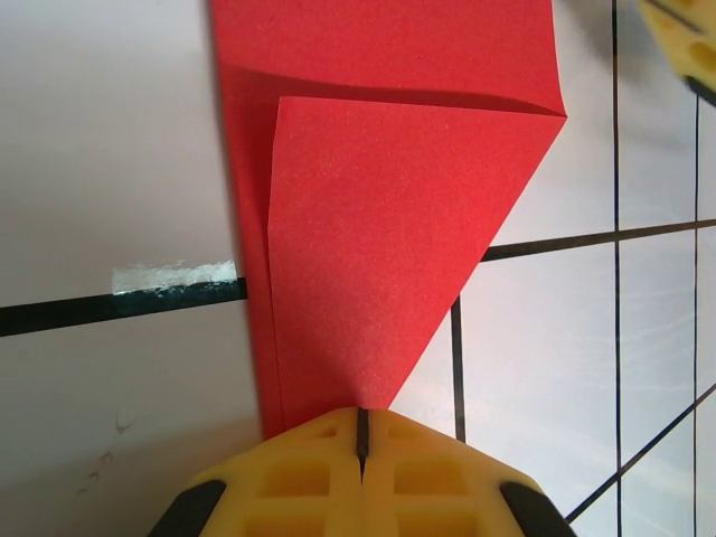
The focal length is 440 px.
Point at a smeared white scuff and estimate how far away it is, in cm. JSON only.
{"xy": [140, 279], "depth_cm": 7.0}
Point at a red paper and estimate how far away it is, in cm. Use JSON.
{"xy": [376, 195], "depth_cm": 9.4}
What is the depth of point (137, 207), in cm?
6.9
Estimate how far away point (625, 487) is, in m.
0.190
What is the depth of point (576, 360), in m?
0.159
